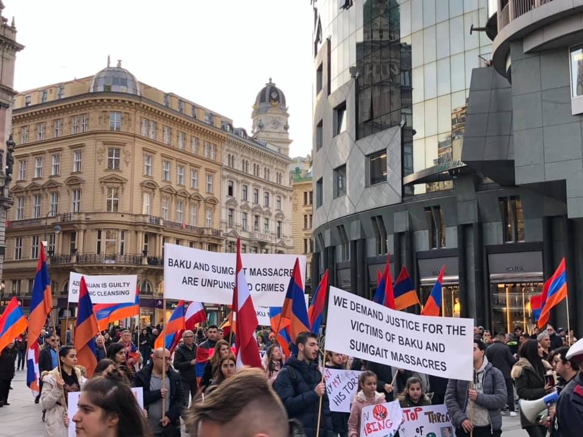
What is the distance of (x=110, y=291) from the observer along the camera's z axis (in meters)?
16.8

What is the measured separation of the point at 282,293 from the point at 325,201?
110 ft

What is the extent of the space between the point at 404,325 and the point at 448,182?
92.4 ft

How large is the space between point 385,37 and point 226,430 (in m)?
38.7

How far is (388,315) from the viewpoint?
8.09 meters

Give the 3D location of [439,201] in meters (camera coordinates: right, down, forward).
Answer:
(7.51, -0.88, 35.09)

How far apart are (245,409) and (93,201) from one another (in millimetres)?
64848

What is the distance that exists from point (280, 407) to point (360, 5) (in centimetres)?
4097

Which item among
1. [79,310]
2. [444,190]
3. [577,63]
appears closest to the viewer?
[79,310]

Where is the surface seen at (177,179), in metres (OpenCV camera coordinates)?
(-11.71, -4.03, 71.38)

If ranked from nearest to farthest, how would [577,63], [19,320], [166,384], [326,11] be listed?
[166,384], [19,320], [577,63], [326,11]

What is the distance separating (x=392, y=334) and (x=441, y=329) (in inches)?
24.8

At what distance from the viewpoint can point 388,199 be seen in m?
37.7

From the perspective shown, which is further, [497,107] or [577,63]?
[497,107]

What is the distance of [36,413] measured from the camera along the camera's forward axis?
53.5 ft

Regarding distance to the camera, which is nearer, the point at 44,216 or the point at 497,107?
the point at 497,107

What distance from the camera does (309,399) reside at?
7465mm

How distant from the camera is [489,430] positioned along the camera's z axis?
8.05m

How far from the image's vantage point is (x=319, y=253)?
1957 inches

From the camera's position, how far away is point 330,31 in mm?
44719

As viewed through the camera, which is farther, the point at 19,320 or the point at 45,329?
the point at 45,329

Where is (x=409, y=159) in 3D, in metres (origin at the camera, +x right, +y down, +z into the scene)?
(6.23, -3.09, 36.59)

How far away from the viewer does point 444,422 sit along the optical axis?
8516 millimetres
